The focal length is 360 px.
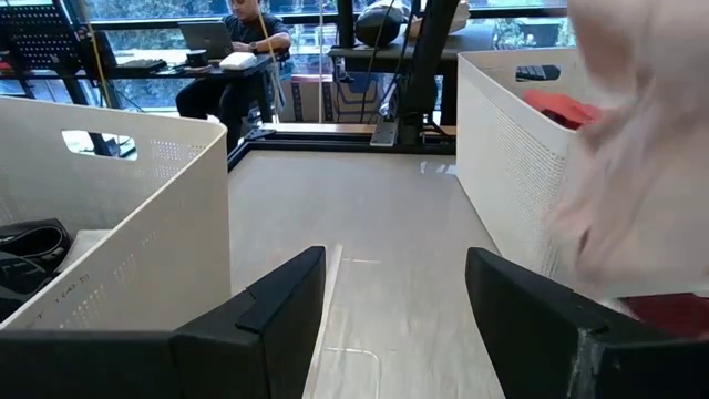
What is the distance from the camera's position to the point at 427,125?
823 mm

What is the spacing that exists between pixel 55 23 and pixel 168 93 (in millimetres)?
767

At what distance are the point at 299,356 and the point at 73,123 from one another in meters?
0.420

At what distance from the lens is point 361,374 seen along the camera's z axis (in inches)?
14.21

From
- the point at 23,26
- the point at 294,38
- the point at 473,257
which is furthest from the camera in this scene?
the point at 294,38

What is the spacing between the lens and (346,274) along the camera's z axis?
487mm

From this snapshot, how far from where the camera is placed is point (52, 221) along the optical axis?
1.166 feet

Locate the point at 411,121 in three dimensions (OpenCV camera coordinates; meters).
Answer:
(0.117, -0.180, 0.782)

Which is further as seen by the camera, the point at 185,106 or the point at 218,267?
the point at 185,106

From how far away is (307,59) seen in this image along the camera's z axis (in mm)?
3374

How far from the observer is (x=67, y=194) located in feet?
1.351

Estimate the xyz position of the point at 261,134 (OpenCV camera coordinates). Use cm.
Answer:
(-24.5, -17.8, 91.9)

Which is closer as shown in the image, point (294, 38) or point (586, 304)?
point (586, 304)

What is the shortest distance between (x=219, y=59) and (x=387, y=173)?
2096 mm

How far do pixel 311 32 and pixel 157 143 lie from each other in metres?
3.288

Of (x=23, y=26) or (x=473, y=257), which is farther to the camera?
(x=23, y=26)

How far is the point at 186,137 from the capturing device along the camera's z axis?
35.3cm

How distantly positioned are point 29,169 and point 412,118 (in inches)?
24.87

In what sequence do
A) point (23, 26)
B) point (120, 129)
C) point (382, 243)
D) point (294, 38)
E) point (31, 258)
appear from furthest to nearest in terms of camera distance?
1. point (294, 38)
2. point (23, 26)
3. point (382, 243)
4. point (120, 129)
5. point (31, 258)

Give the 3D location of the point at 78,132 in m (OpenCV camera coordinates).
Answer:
(-0.292, -0.075, 0.370)

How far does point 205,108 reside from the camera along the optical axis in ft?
8.673

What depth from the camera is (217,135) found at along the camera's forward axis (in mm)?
344
